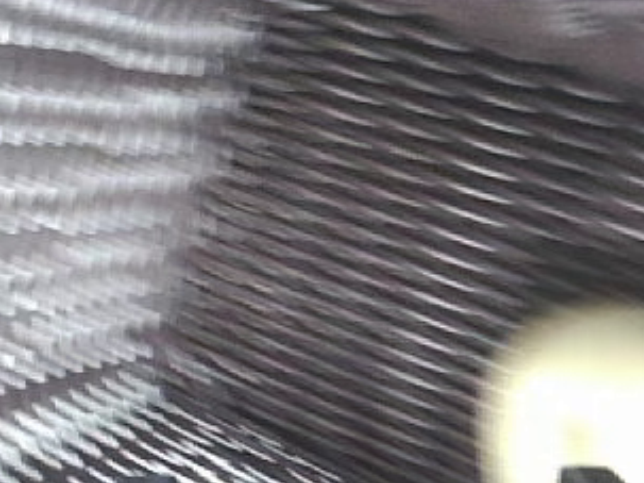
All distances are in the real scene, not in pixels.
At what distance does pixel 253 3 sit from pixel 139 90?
0.034 metres

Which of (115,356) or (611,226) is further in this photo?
(115,356)

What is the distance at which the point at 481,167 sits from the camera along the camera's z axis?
0.765ft

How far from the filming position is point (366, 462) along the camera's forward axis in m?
0.255

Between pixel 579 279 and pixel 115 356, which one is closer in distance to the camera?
pixel 579 279

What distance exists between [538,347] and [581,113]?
0.164 ft

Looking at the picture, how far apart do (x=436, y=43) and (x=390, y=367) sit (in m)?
0.073

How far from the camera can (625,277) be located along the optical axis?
0.722 feet

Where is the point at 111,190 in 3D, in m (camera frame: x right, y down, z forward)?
(-0.050, -0.012, 0.261)

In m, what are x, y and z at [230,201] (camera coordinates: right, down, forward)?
(-0.022, -0.010, 0.267)

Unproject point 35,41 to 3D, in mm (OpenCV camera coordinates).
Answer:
(-61, -42, 235)

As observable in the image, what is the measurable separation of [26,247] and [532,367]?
11.7 centimetres

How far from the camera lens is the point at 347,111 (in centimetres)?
24.8

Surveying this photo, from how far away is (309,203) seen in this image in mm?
255

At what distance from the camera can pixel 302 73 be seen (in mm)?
253

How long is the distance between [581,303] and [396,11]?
0.245 ft

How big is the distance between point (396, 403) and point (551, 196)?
0.060m

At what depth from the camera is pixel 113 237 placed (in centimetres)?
26.5

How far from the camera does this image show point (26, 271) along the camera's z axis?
0.253 meters

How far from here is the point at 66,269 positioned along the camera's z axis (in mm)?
260
